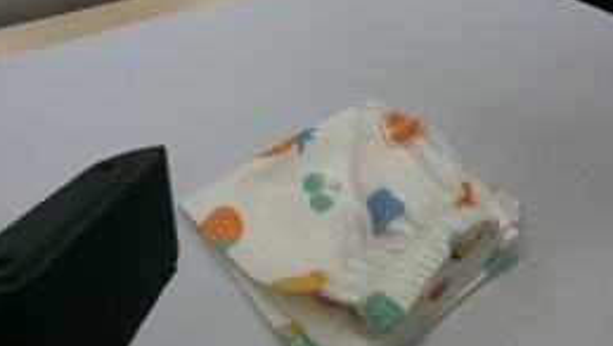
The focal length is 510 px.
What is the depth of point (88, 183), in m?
0.071
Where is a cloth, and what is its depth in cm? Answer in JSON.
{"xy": [353, 226], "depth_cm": 27.3}
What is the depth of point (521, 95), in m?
0.420
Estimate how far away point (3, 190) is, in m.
0.292
